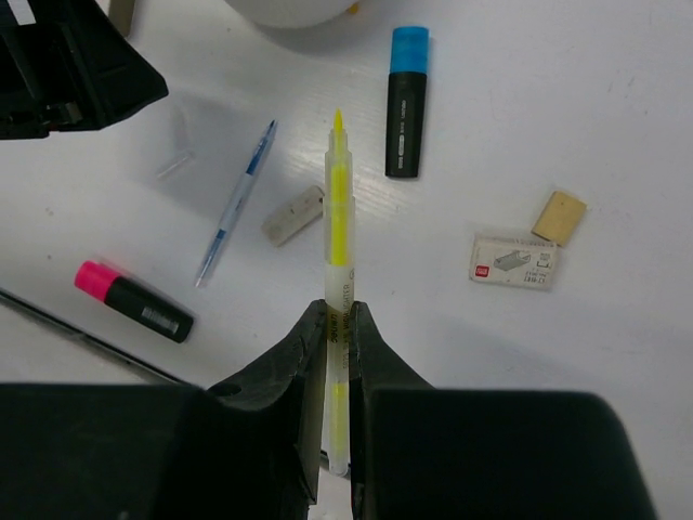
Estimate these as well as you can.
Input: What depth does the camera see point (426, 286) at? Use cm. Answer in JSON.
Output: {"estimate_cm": 31.4}
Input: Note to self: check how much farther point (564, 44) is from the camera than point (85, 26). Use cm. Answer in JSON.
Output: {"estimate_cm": 8.1}
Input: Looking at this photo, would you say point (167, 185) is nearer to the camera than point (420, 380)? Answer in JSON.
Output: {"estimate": false}
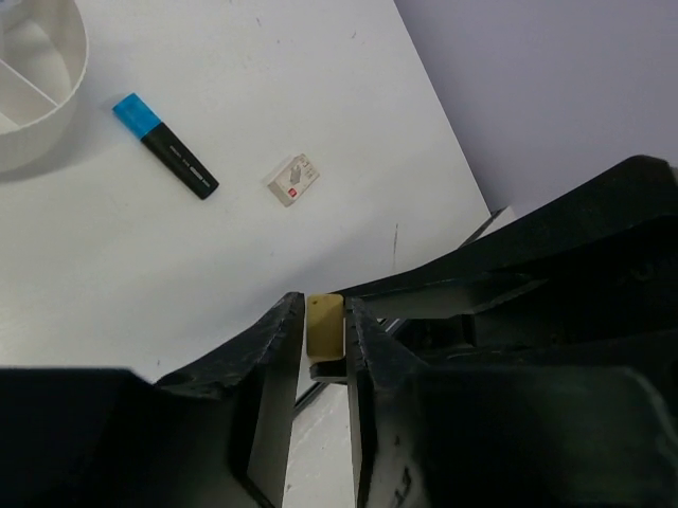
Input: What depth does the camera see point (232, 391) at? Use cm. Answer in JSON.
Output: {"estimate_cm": 6.3}
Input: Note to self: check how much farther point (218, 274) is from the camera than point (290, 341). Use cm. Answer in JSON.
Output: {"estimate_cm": 27.3}
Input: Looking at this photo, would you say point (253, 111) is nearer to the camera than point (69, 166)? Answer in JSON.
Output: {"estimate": false}
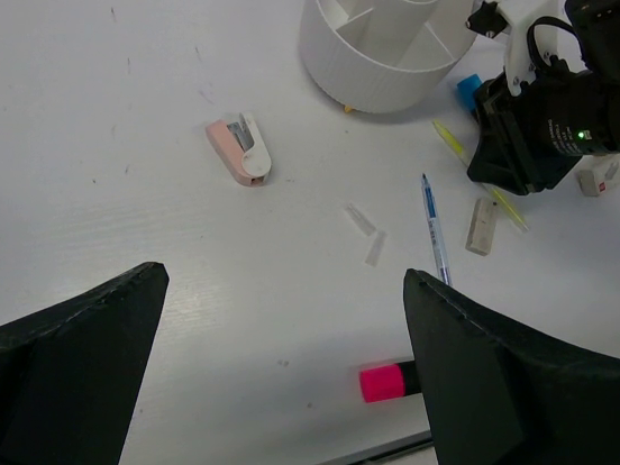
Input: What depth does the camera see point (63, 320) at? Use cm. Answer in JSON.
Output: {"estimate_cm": 9.3}
